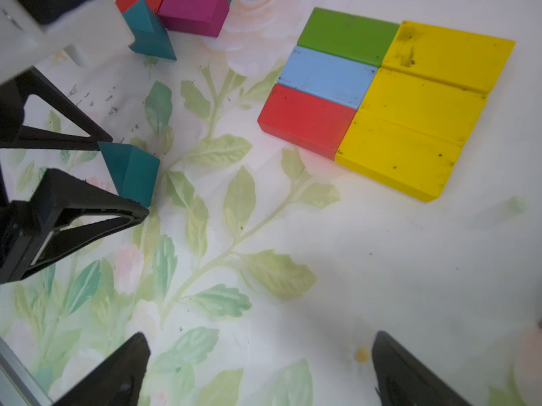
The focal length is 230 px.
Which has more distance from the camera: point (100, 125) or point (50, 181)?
point (100, 125)
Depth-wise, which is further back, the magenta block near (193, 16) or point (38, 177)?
point (38, 177)
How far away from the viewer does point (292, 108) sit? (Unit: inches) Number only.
6
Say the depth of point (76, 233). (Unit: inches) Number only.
6
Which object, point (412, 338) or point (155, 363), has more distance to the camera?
point (155, 363)
